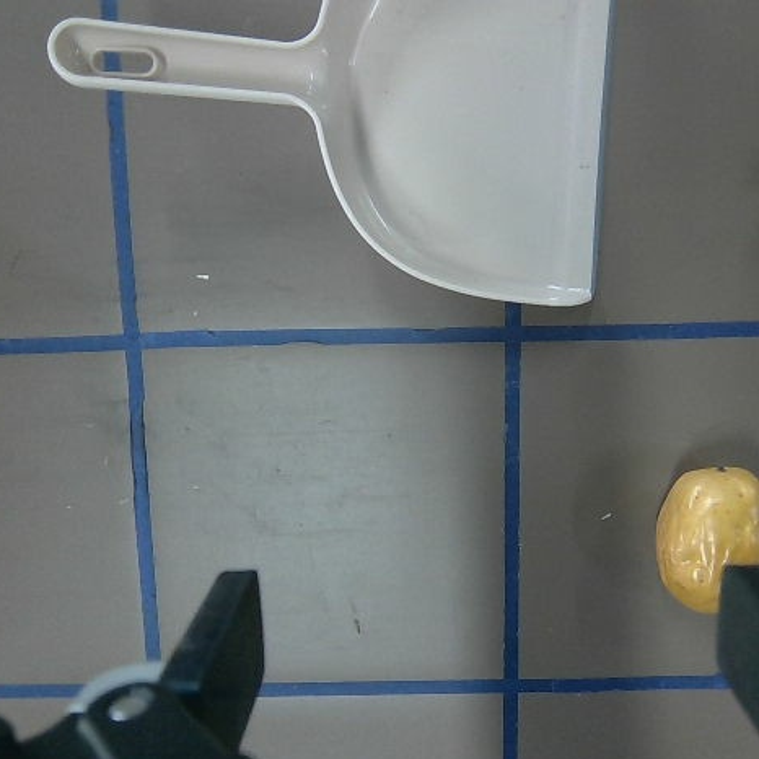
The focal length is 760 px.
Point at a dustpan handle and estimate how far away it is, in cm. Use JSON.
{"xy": [163, 74], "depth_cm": 38.5}
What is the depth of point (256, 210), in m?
0.465
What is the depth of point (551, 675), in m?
0.510
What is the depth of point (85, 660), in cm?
50.9
